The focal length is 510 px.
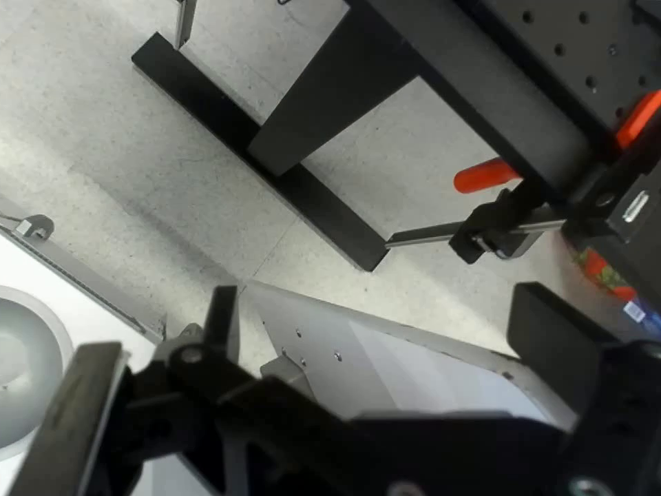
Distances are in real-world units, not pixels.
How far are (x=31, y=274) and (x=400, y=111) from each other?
2.711ft

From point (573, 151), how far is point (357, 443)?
0.279 metres

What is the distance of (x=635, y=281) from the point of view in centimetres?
32.9

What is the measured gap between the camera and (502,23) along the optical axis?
28.0cm

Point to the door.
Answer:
(342, 345)

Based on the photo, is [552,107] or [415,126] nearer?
[552,107]

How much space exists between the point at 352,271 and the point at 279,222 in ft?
0.605

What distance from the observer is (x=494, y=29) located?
28.5 cm

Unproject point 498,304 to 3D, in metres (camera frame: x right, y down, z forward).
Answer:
(0.369, 0.125, 1.157)

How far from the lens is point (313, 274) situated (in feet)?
3.353

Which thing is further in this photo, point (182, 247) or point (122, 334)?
point (182, 247)

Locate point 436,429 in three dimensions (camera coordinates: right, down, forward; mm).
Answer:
(19, 33, 95)

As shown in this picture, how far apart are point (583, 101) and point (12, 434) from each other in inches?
21.30

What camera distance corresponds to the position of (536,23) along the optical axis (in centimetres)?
28.4

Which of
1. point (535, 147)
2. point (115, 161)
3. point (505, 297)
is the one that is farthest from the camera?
point (505, 297)

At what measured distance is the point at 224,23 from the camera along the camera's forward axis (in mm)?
948

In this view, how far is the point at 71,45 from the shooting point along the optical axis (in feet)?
2.807

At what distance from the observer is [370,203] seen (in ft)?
3.497
